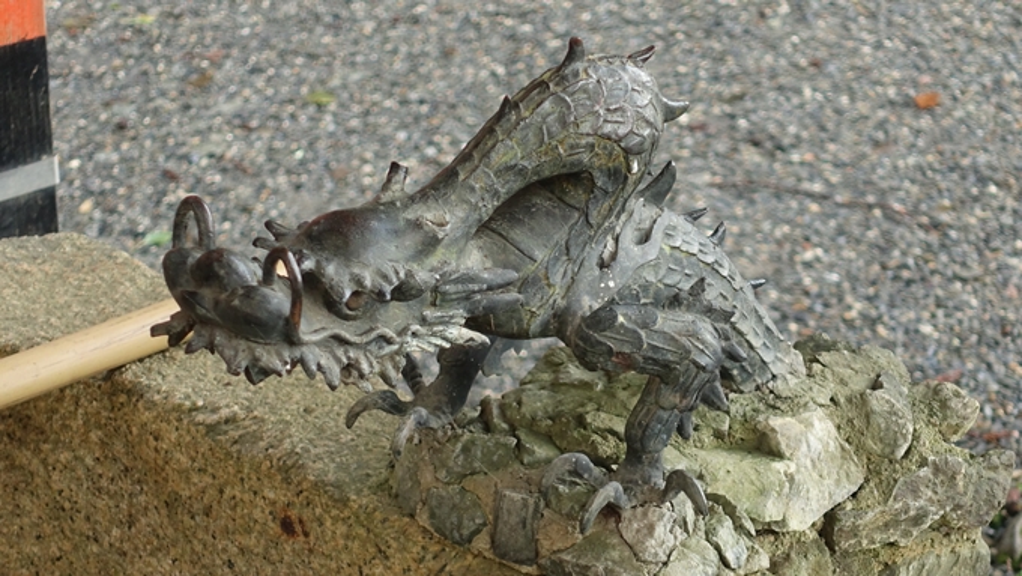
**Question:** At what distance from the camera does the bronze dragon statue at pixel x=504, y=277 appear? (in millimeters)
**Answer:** 1485

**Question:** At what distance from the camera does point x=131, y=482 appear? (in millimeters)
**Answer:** 1989

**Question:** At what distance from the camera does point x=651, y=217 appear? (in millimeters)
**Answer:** 1603

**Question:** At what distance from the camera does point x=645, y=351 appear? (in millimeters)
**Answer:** 1533

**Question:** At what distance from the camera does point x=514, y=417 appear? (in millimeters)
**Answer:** 1734

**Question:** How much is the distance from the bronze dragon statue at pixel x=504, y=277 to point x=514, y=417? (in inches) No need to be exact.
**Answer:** 11

